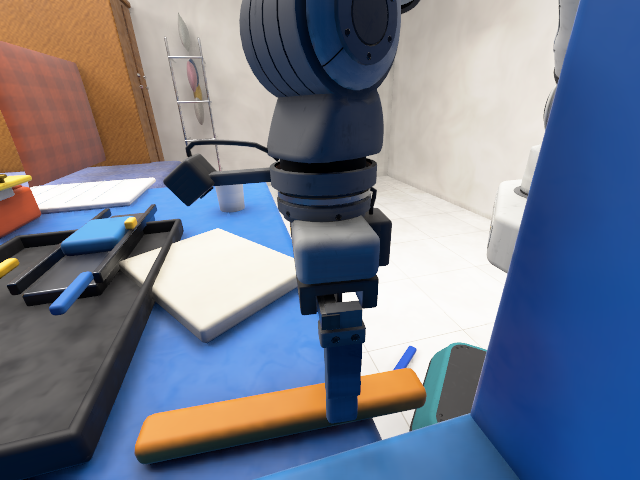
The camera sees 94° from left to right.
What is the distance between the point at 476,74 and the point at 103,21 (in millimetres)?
3352

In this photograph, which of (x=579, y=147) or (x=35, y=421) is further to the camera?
(x=35, y=421)

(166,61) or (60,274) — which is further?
(166,61)

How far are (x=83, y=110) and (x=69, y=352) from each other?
317.1 centimetres

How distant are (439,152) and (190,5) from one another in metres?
3.184

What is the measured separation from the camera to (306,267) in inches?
6.34

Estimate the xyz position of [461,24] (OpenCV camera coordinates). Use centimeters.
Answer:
(134.0, -204.0, 281.4)

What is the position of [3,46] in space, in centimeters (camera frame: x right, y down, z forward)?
(-192.7, -117.8, 180.9)

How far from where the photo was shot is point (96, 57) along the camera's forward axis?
8.795ft

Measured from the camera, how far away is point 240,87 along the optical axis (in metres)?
3.670

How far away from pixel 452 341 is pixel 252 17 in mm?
1506

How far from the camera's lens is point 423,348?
4.409 ft

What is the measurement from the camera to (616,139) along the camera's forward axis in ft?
0.404

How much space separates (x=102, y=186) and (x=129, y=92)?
7.832 ft

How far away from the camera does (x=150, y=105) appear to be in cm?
340.2

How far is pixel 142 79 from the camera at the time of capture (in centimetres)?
322.5

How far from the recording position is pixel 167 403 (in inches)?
11.39

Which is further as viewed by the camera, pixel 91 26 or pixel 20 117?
pixel 91 26

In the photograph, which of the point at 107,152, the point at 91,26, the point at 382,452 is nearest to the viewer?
the point at 382,452

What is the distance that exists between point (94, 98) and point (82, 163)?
737 mm

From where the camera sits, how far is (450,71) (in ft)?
9.951

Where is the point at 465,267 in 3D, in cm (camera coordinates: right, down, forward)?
(97.6, 18.4, 199.4)

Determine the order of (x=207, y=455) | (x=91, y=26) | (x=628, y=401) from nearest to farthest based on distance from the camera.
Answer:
(x=628, y=401), (x=207, y=455), (x=91, y=26)
